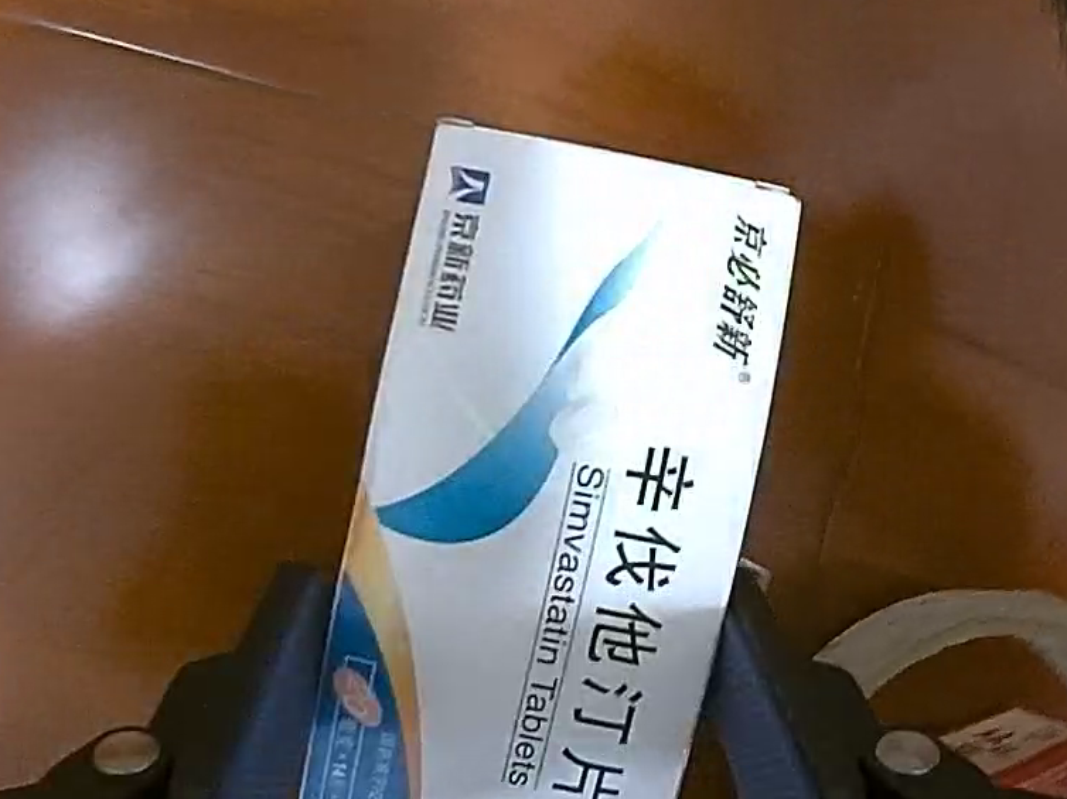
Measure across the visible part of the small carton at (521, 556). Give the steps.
Physical size: about 4.7 cm
Edges: (352, 521), (726, 600)
Size in pixels = sqrt((726 - 352)^2 + (600 - 521)^2) = 382 px
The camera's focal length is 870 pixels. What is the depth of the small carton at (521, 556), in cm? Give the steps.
Depth = focal length * physical size / size in pixels = 870 * 4.7 / 382 = 10.7 cm
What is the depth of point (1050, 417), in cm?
17.4
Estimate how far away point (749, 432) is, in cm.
10.3
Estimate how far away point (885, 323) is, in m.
0.163
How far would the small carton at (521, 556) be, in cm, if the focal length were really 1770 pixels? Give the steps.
Depth = focal length * physical size / size in pixels = 1770 * 4.7 / 382 = 21.8 cm
